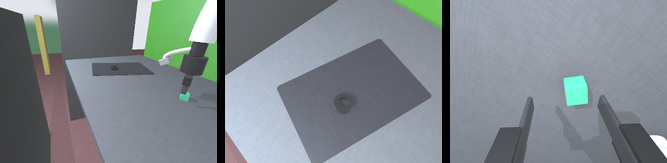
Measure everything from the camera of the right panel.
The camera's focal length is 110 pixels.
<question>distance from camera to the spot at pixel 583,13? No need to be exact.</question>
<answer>about 0.12 m</answer>
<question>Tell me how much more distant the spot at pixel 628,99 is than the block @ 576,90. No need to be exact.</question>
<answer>about 0.05 m</answer>
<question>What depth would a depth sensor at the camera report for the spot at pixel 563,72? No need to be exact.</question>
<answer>about 0.16 m</answer>
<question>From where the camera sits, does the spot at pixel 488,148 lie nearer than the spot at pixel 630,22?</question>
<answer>nope</answer>
